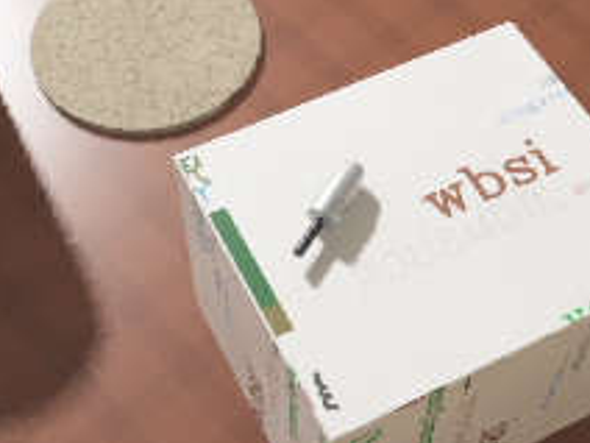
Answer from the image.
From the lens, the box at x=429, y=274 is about 0.321 m away.
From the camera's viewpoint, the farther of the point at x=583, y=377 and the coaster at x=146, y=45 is the coaster at x=146, y=45.
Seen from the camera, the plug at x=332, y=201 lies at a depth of 0.324 m.
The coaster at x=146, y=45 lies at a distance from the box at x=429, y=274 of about 0.224 m.
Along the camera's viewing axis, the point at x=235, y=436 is 0.398 m out.
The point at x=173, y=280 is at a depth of 0.434 m.
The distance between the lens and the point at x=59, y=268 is 0.437 m.
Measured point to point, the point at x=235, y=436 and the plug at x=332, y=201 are 0.116 m apart.
